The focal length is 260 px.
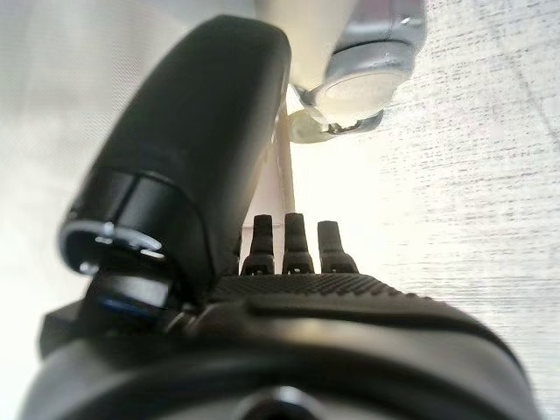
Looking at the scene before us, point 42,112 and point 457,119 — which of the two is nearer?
point 42,112

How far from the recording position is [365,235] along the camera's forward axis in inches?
23.41

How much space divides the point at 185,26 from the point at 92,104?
0.441ft

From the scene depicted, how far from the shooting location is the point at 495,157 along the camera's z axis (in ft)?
1.559

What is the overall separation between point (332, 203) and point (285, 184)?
0.204 m

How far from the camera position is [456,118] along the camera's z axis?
0.482m

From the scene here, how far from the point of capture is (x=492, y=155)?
477mm

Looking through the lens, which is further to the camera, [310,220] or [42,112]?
[310,220]

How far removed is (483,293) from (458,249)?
0.342 ft

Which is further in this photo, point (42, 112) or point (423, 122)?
point (423, 122)

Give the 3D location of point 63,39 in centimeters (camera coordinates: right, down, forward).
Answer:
(-18.8, -16.2, 25.4)

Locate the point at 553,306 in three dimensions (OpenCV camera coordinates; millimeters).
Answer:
(561, 188, 491)

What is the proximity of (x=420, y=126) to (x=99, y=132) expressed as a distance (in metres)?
0.530

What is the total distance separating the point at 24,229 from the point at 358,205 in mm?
560

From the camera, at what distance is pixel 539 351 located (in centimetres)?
52.2

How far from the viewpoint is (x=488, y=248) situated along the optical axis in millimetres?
512

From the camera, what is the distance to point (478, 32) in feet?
1.448

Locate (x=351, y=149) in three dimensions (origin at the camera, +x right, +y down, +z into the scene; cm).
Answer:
(19.5, -12.4, 55.9)

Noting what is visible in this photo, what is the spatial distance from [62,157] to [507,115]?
66.7cm

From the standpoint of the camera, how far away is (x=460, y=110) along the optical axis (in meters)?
0.477

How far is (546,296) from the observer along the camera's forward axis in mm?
492
